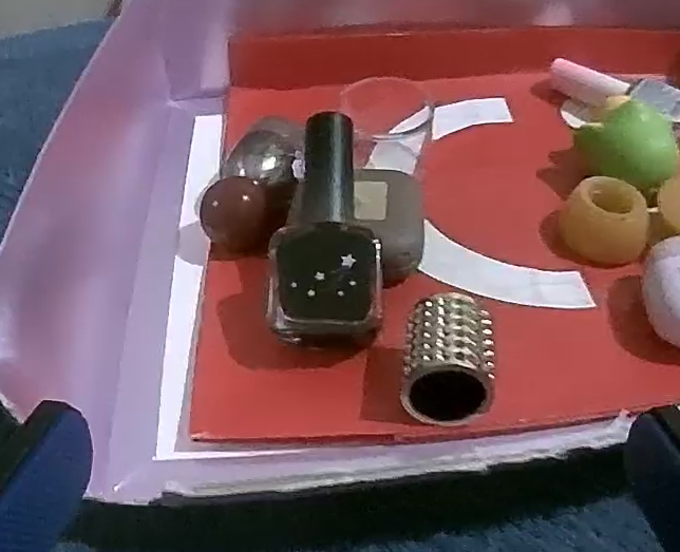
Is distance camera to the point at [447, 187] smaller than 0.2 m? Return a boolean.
false
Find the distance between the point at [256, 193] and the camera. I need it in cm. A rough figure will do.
approximately 23 cm
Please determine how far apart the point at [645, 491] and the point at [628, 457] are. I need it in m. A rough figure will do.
approximately 0.01 m
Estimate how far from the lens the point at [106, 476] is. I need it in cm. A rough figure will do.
approximately 17 cm
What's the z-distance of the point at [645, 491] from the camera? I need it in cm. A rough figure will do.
approximately 10 cm
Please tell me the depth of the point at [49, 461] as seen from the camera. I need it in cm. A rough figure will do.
approximately 9 cm
